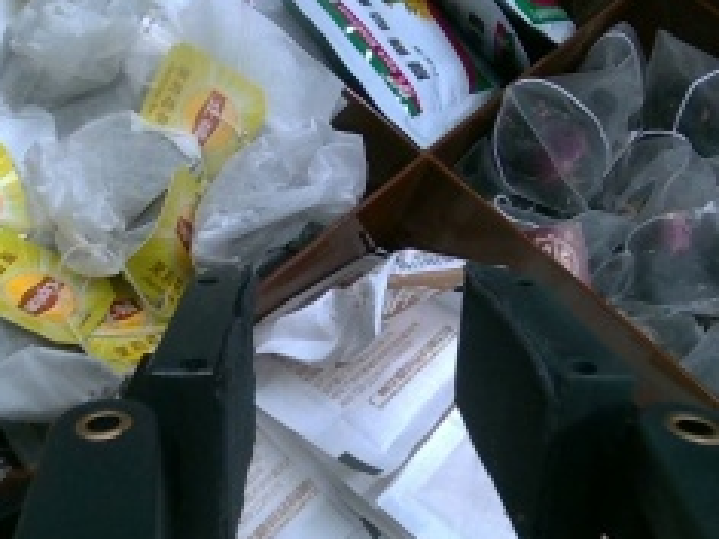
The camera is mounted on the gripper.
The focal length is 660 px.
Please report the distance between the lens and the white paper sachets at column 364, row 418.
6.0 inches
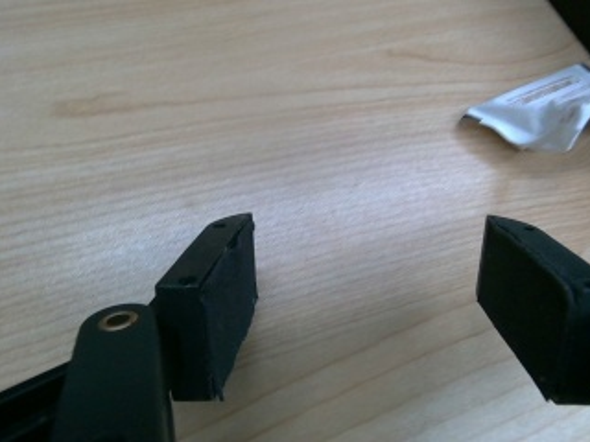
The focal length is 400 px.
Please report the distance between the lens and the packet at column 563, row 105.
4.7 inches
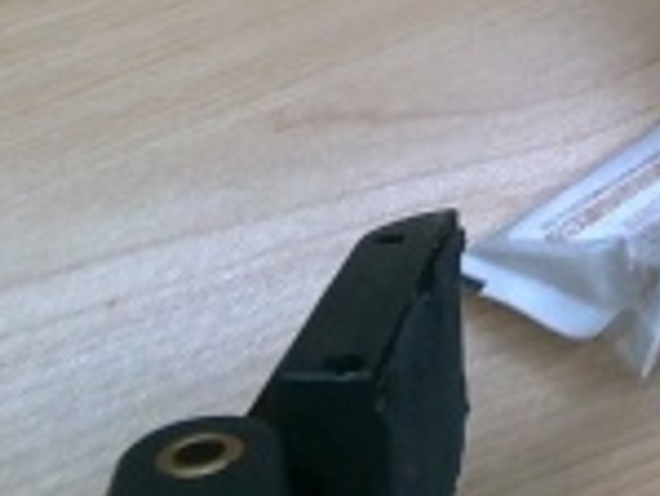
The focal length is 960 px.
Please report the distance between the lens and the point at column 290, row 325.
5.9 inches
